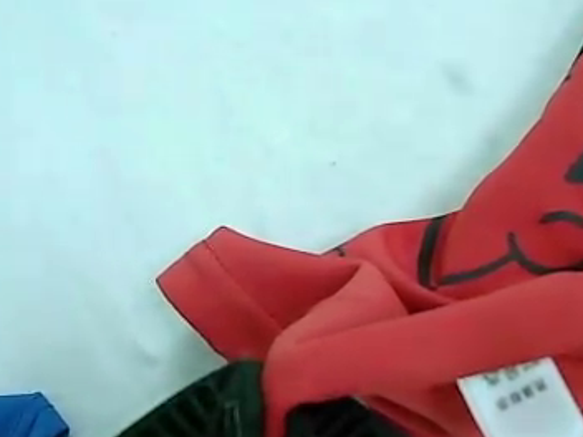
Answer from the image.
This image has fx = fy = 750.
### Can you tell me whether the point at (x=350, y=264) or the point at (x=88, y=176) is closer to the camera?
The point at (x=350, y=264).

### distance camera the point at (x=469, y=242)
Use cm. Write numbers in words.
Nineteen centimetres.

### How far is the point at (x=267, y=424) from me, looking through this camera? Use cm. Write numbers in words.
Thirteen centimetres.

